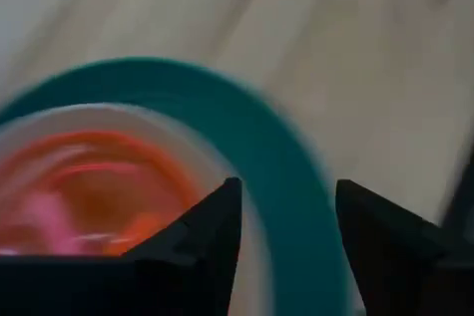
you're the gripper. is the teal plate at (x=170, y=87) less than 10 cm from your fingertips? no
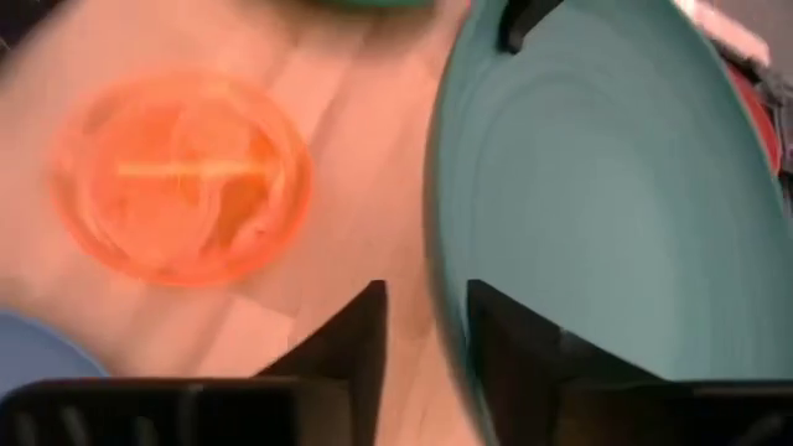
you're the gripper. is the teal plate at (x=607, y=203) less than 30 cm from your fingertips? yes
